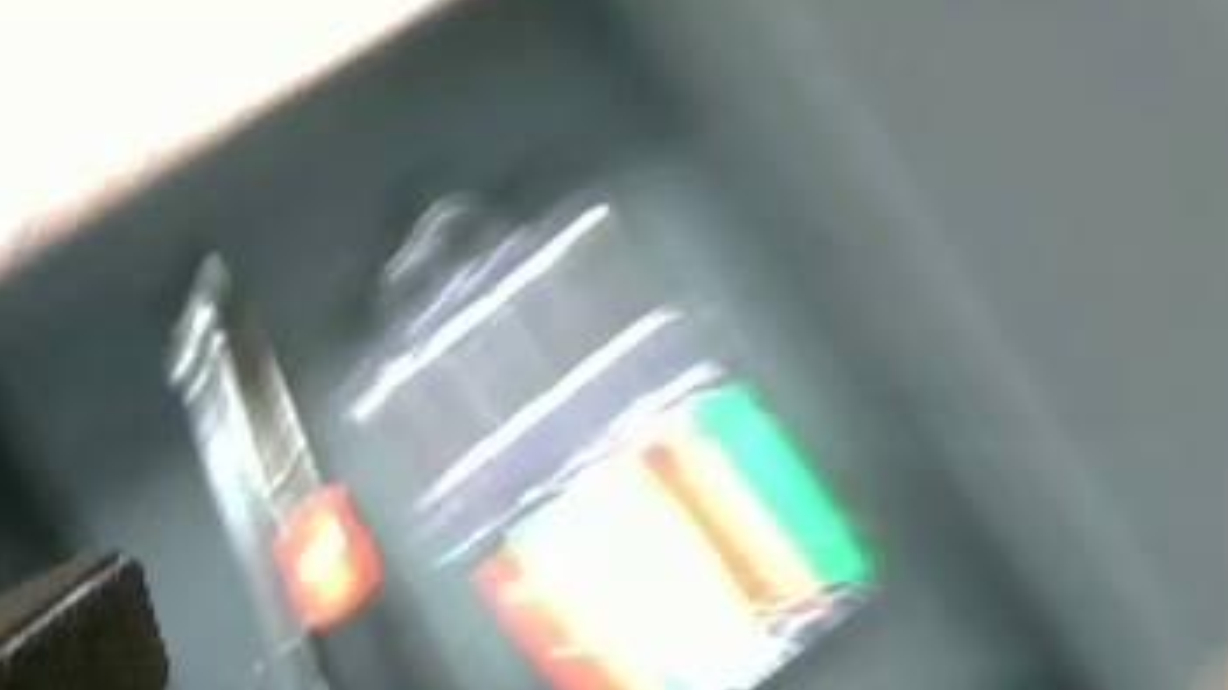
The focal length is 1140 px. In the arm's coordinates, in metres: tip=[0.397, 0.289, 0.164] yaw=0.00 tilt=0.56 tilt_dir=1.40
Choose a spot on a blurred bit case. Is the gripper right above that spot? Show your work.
Blurred bit case: pixel (634, 502)
Spot straight below the gripper: (632, 437)
Error right in the picture ≈ 0.001 m
Error up in the picture ≈ -0.016 m
Picture right, in the arm's axes = (cos(yaw), sin(yaw)) = (cos(0.00), sin(0.00)) = (1.000, 0.000)
Picture up, in the arm's axes = (-sin(yaw), cos(yaw)) = (0.000, 1.000)
Move = error right × picture right + error up × picture up = 0.001 × (1.000, 0.000) + (-0.016) × (0.000, 1.000) = (0.001, -0.016) m
Goal = tip + move = (0.397, 0.289) + (0.001, -0.016) = (0.398, 0.273) m
Distance to move = √(0.001² + (-0.016)²) = 0.016 m
Lined up (within 0.02 m)? 0.016 < 0.02, so yes
